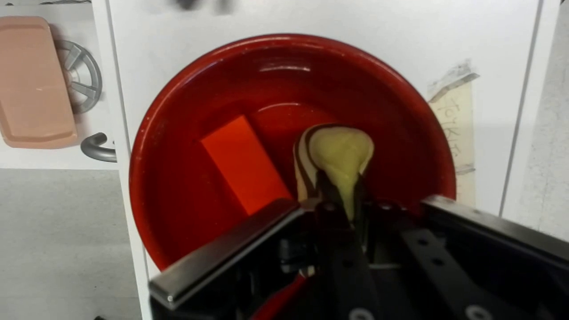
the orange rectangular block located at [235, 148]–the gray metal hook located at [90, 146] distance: 15in.
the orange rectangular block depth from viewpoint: 7in.
